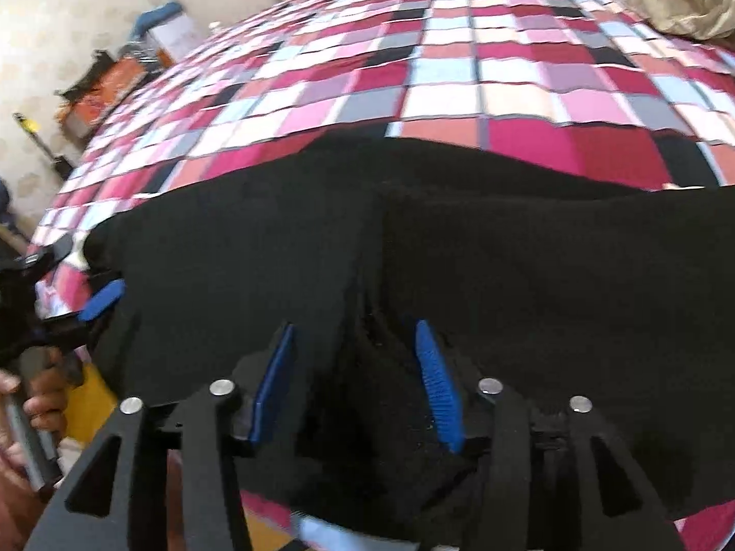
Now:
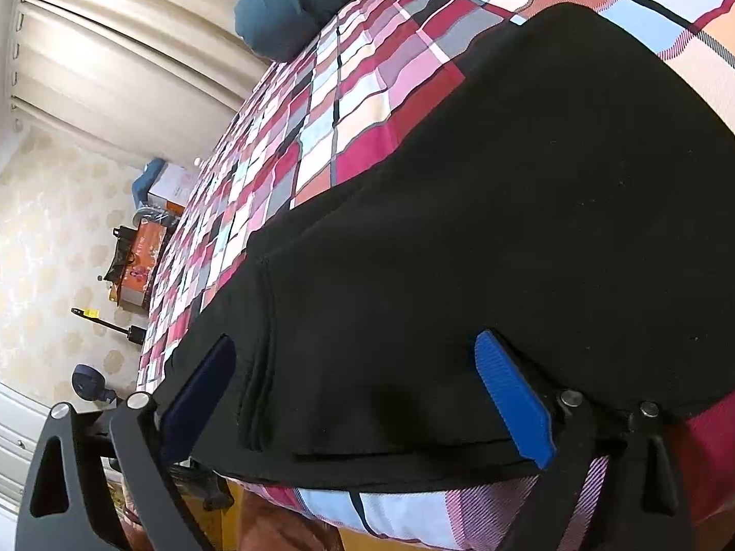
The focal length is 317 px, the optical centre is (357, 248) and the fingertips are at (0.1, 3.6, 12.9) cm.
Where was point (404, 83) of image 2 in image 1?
[585, 106]
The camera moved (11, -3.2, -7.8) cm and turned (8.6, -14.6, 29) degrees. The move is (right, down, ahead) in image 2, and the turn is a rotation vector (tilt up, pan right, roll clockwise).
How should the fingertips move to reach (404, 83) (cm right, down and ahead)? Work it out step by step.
Same point in image 1: (585, 106)
Lens distortion: too large to triangulate
Depth by eye ≈ 23.8 cm
Right of the camera ≈ 4.0 cm
Down from the camera ≈ -13.8 cm
Offset = (right, down, depth) − fingertips = (4.0, -13.8, 23.8) − (0.1, 3.6, 12.9) = (3.9, -17.4, 10.9) cm
Would closing now pinch that exact spot? no
